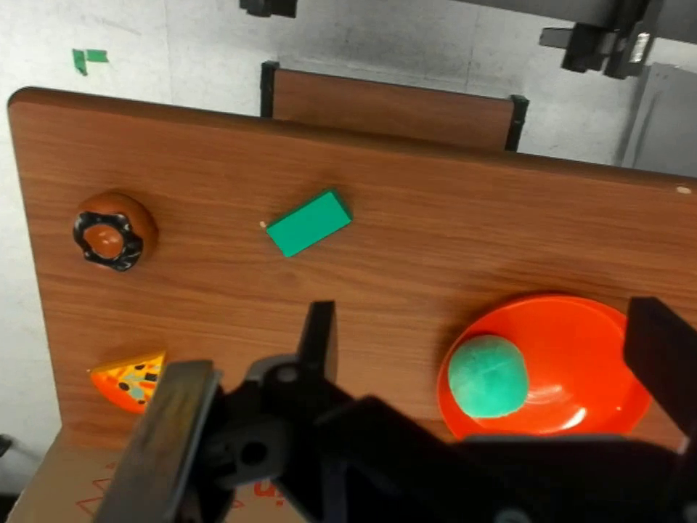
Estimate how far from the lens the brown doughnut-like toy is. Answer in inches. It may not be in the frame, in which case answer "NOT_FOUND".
16.3
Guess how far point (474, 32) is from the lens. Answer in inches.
41.5
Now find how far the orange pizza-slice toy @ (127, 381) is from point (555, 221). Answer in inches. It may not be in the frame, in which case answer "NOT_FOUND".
15.4
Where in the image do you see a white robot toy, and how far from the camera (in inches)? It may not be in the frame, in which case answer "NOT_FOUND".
NOT_FOUND
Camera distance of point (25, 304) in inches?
60.1
